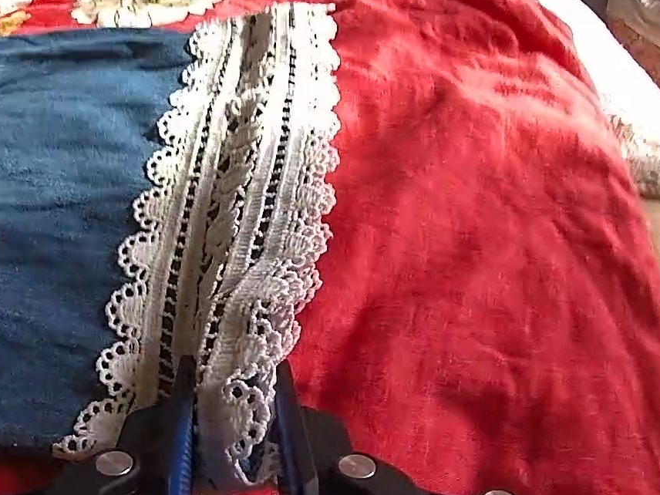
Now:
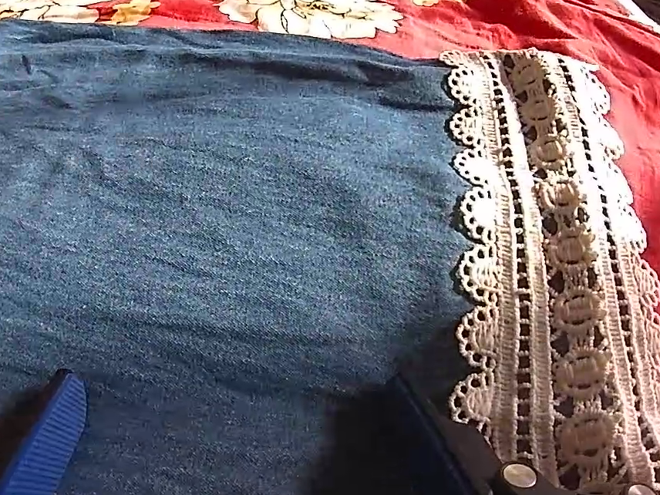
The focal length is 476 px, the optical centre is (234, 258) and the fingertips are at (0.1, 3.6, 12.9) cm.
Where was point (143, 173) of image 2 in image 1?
out of view
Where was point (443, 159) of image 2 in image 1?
[164, 95]
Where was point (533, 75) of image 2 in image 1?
[265, 25]
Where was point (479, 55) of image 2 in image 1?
[229, 19]
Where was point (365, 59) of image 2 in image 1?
[134, 38]
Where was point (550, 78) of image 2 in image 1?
[274, 23]
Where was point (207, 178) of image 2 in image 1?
[2, 129]
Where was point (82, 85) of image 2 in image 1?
out of view
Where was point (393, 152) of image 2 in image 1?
[127, 94]
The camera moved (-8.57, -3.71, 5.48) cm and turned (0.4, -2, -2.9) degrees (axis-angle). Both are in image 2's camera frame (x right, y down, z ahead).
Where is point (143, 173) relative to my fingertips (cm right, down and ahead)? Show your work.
In image 1: out of view, so can't triangulate
Depth ~ 14.1 cm
Right of the camera = (x - centre x) * depth / focal length = (143 - 234) * 14.1 / 476 = -2.7 cm
Down from the camera = (y - centre y) * depth / focal length = (173 - 258) * 14.1 / 476 = -2.5 cm
From the fingertips = (right, down, depth) - fingertips = (-2.7, -2.5, 14.1) - (0.1, 3.6, 12.9) = (-2.8, -6.1, 1.2) cm
If I closed now, would that point be between the fingertips? no
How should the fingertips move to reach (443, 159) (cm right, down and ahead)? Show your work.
In image 1: (164, 95)
Lens distortion: too large to triangulate
Depth ~ 13.8 cm
Right of the camera ~ 6.6 cm
Down from the camera ~ -3.2 cm
From the fingertips = (right, down, depth) - fingertips = (6.6, -3.2, 13.8) - (0.1, 3.6, 12.9) = (6.5, -6.8, 0.9) cm
If I closed now, would that point be between the fingertips? no
